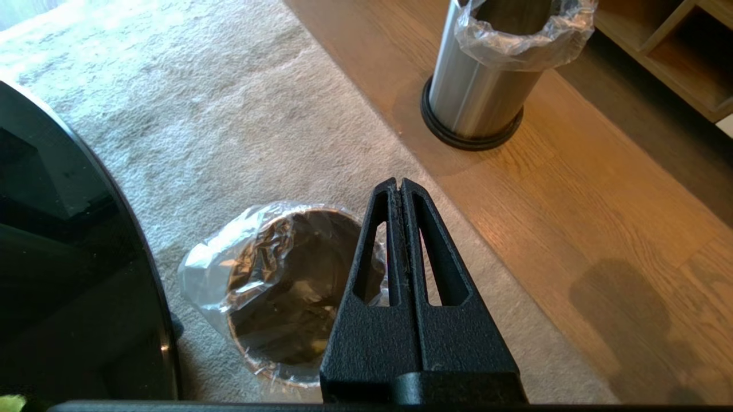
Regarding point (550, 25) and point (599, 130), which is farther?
point (599, 130)

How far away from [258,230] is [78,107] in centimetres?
77.0

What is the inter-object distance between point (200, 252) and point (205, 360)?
0.356 metres

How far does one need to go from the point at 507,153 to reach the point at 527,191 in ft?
0.327

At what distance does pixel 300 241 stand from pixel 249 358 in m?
0.142

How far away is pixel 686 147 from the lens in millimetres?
839

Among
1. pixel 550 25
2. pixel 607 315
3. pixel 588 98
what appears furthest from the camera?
pixel 588 98

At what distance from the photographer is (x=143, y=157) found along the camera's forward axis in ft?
2.750

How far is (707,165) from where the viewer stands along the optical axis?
0.825m

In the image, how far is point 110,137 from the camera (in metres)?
0.856

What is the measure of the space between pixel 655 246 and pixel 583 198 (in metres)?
0.168

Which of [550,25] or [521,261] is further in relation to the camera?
[521,261]

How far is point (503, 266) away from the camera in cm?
74.7

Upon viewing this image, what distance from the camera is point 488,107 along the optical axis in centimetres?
72.8

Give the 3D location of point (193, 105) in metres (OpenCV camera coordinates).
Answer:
(-0.407, -0.251, 0.884)

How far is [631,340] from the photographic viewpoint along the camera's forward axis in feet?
2.284

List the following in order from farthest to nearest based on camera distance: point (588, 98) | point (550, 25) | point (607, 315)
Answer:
point (588, 98) → point (607, 315) → point (550, 25)

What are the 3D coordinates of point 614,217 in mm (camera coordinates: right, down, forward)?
(531, 14, 783)

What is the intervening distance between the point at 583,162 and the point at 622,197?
0.357 feet

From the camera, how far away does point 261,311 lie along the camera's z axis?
1.443 feet

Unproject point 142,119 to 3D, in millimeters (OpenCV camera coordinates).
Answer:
(-522, -214, 871)

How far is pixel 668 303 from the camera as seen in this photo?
2.364 feet

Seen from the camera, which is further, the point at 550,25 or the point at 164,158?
the point at 164,158
